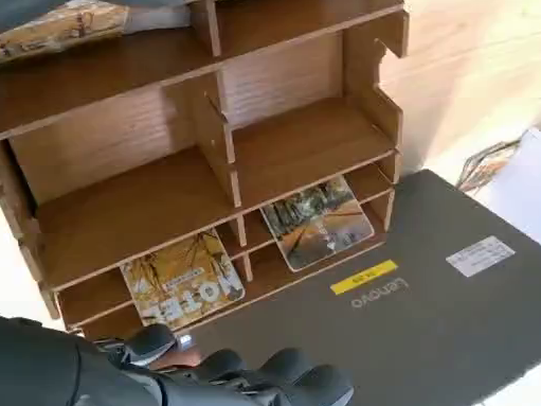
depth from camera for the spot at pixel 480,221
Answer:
Somewhere near 487 mm.
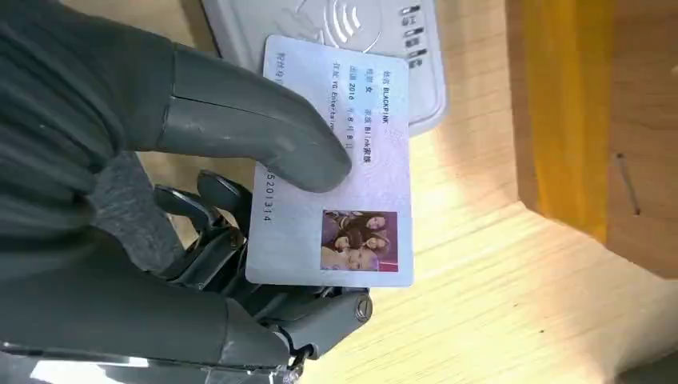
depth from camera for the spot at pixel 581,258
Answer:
Somewhere near 236 mm.
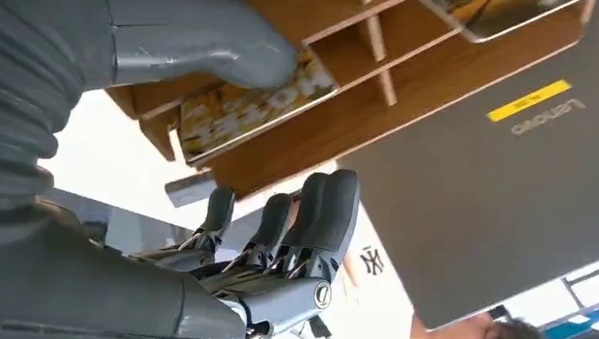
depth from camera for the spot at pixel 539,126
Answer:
Somewhere near 289 mm.
